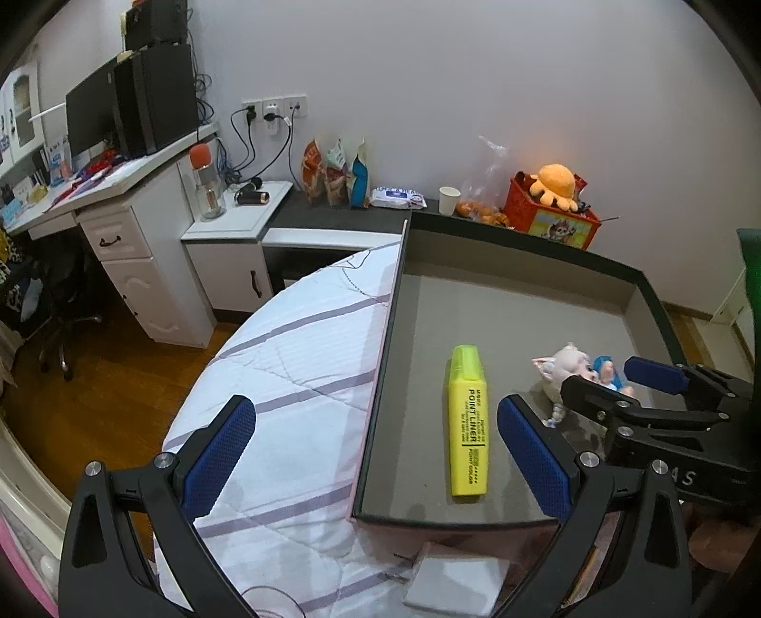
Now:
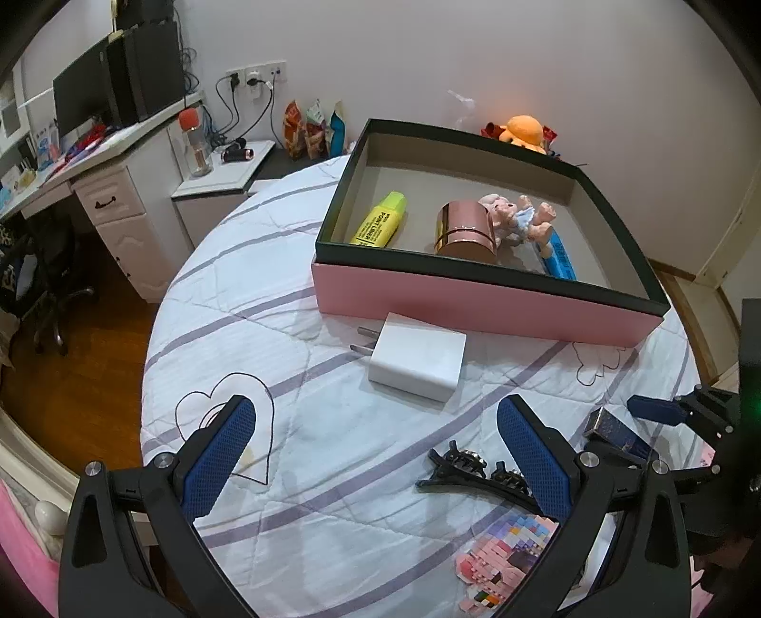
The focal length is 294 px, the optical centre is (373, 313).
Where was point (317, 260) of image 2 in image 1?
[355, 513]
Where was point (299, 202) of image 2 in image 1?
[320, 336]
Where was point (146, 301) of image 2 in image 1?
[154, 340]
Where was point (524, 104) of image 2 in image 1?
[555, 145]
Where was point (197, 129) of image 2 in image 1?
[209, 167]
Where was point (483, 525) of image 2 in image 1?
out of view
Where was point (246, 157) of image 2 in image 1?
[261, 201]
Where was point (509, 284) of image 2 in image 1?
hidden
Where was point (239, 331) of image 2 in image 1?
[258, 534]
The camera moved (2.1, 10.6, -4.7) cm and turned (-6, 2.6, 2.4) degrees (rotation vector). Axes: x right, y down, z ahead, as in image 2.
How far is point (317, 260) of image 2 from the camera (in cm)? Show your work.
Match in image 1: (355, 513)
Lens distortion: too large to triangulate
Depth by eye ≈ 16.1 cm
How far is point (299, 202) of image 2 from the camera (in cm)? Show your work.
Match in image 1: (320, 336)
Lens distortion: too large to triangulate
Depth by eye ≈ 26.9 cm
